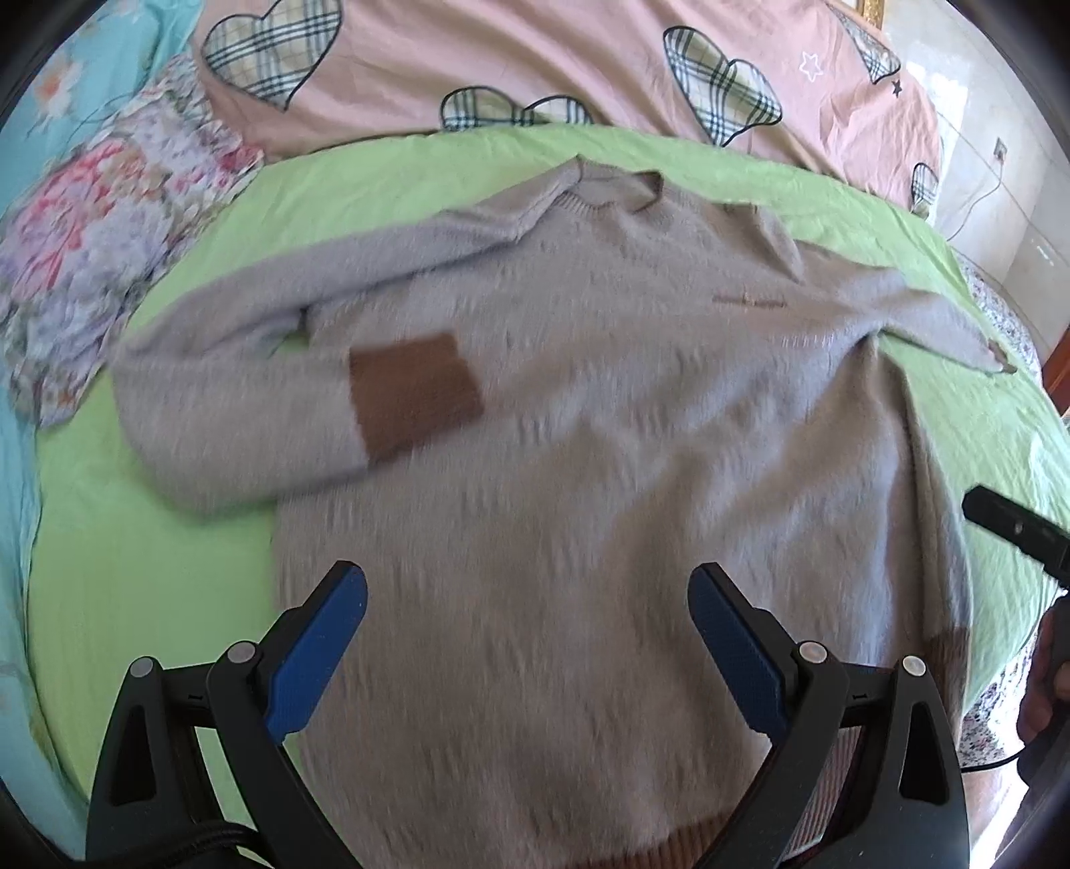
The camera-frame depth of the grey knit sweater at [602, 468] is 188 mm.
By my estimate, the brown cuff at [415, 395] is 194 mm from the camera.
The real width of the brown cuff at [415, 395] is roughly 60 mm.
